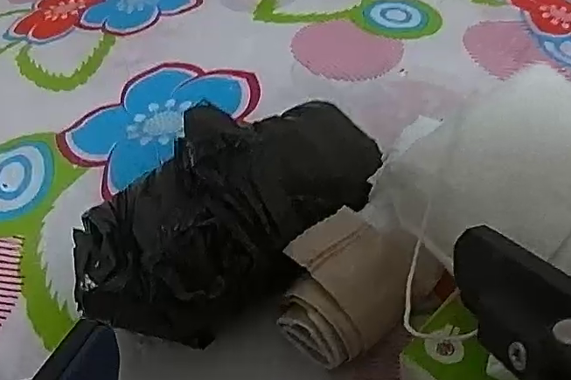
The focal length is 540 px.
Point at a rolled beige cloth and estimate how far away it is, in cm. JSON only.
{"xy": [337, 307], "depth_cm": 13.7}
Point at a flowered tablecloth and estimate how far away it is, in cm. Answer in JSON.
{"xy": [345, 1], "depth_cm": 28.9}
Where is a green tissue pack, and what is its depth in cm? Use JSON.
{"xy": [459, 368], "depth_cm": 11.5}
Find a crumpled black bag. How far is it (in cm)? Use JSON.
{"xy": [214, 228], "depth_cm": 13.6}
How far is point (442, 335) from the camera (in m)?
0.121
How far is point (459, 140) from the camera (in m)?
0.144
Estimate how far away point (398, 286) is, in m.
0.144
